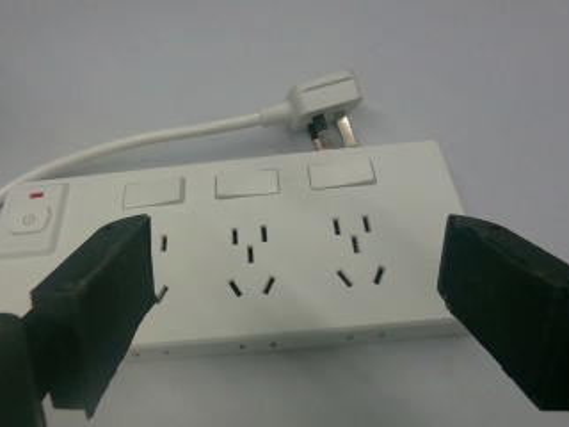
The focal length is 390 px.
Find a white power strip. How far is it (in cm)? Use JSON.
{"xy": [296, 235], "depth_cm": 16.4}
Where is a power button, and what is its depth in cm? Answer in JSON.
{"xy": [29, 217], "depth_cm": 17.9}
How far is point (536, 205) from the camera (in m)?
0.19
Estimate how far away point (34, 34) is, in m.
0.30
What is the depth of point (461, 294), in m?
0.09
